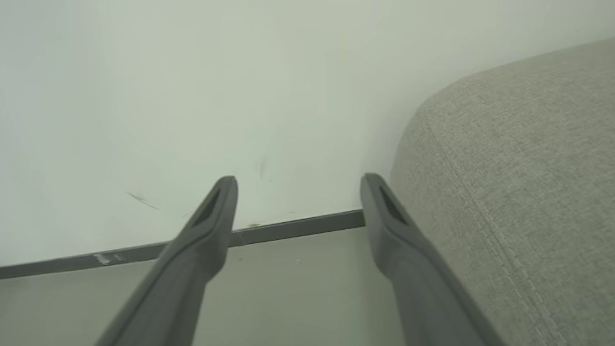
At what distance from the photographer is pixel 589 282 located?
0.462 feet

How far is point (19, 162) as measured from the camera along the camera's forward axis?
505mm

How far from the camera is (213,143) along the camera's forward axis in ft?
1.594

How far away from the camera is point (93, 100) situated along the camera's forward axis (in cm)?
43.4

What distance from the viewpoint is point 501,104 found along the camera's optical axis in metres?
0.245

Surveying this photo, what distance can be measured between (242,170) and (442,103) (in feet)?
1.094

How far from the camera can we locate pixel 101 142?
1.576 feet

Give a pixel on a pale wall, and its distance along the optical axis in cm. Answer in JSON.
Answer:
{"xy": [131, 74], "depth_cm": 41.1}

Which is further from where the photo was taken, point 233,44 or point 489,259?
point 233,44

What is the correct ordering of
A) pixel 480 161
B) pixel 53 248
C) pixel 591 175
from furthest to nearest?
pixel 53 248
pixel 480 161
pixel 591 175

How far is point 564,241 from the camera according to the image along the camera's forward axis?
157 millimetres

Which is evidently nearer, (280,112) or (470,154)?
(470,154)

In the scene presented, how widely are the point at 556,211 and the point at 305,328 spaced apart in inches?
16.21

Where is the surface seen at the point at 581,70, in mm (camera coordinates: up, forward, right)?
(77, 241, 205)

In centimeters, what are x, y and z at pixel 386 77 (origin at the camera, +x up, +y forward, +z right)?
(12.7, 42.2, 10.4)

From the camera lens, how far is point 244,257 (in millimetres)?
624

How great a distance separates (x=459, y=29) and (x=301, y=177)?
30.3 centimetres

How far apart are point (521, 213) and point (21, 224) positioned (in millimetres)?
858
